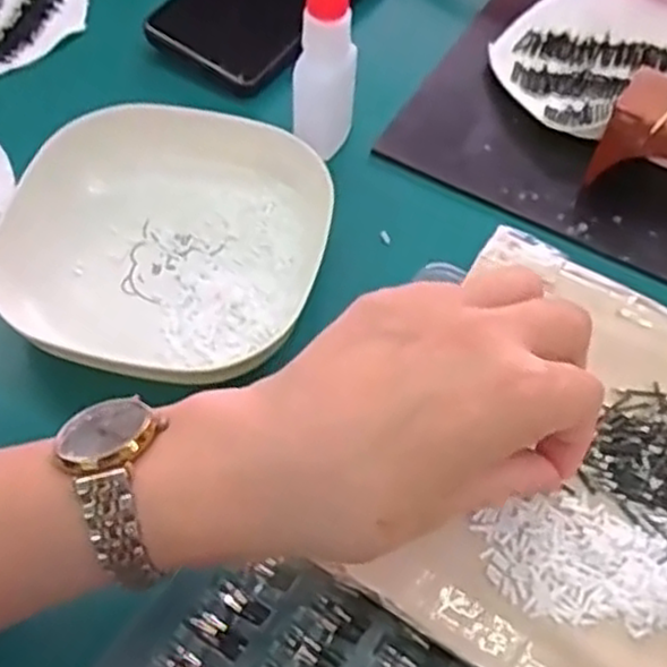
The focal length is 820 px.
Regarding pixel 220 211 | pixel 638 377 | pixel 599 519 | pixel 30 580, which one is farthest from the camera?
pixel 220 211

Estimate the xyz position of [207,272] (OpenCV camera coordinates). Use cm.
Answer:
(-5.9, -2.7, 38.0)

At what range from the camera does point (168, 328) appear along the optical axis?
363 mm

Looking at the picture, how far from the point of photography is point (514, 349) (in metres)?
0.243

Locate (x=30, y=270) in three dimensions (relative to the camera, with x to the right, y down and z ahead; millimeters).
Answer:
(-134, -27, 359)

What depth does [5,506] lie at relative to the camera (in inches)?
10.19

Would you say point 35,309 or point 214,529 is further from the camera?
point 35,309

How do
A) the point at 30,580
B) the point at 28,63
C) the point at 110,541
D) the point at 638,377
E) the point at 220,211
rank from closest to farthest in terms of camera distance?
the point at 110,541
the point at 30,580
the point at 638,377
the point at 220,211
the point at 28,63

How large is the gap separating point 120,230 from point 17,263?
5.3 cm

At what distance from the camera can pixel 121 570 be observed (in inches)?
8.97

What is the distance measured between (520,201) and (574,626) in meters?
0.212

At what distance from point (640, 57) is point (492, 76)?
0.085 meters

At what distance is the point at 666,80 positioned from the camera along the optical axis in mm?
389

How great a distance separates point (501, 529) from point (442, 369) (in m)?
0.090

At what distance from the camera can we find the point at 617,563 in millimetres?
292

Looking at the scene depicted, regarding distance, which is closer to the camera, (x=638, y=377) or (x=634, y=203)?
(x=638, y=377)

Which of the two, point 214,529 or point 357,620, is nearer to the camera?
point 214,529

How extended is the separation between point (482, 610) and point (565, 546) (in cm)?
4.0

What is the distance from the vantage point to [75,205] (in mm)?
386

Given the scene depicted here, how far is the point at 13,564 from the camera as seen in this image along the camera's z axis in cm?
26.5

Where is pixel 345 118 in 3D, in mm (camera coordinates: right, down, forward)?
(5, -106, 421)

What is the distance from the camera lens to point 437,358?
0.786ft

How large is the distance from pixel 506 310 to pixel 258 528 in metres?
0.104
